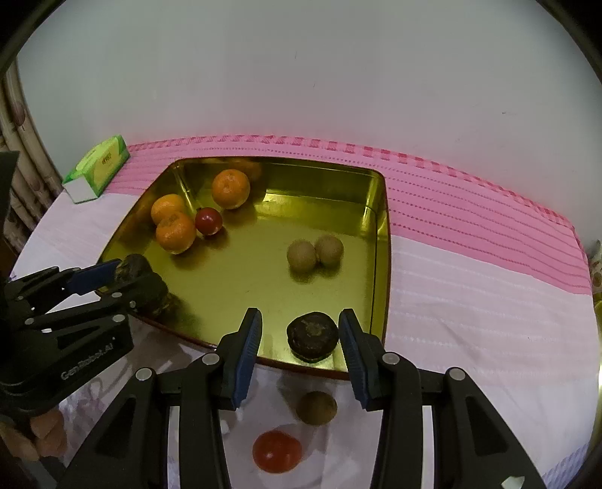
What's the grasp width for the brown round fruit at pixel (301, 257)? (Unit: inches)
About 0.9 in across.
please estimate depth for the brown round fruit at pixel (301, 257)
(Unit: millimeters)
I'd say 181 mm.
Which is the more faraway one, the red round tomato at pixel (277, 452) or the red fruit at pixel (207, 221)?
Farther: the red fruit
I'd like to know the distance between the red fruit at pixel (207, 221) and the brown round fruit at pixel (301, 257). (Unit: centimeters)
Best guess: 9.9 cm.
